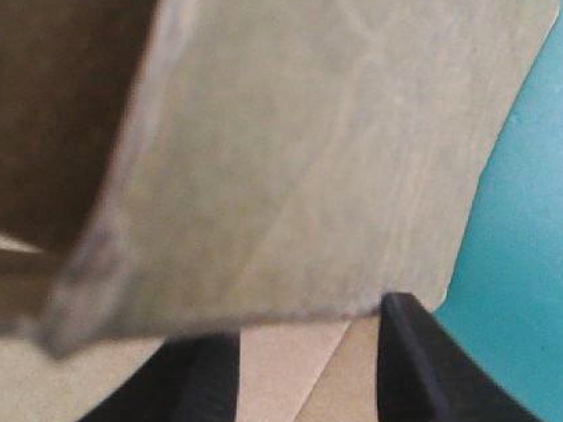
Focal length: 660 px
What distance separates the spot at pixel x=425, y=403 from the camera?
0.086 m
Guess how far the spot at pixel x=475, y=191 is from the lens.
0.212 m
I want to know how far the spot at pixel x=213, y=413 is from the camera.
0.098 m
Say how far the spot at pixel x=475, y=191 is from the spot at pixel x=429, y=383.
0.134 m
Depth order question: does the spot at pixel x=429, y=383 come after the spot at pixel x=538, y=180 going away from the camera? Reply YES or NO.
NO
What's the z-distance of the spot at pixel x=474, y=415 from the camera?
0.081 m
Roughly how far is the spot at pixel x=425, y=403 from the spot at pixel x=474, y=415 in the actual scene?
0.007 m
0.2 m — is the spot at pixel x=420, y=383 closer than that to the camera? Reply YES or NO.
YES
